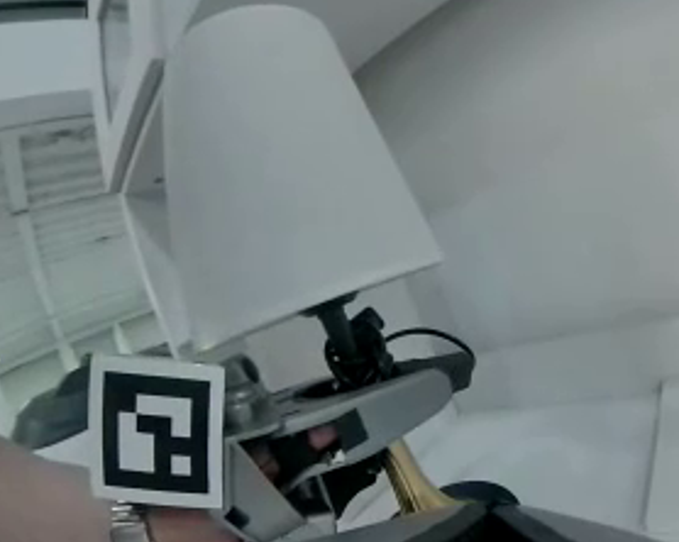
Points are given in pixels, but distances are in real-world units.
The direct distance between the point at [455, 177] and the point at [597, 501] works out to thirty-eight centimetres.
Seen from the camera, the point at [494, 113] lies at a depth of thirty-eight centimetres.
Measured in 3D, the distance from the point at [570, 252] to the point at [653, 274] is nine centimetres.
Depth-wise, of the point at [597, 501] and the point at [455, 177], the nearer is the point at [597, 501].
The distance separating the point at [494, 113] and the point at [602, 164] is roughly fourteen centimetres.
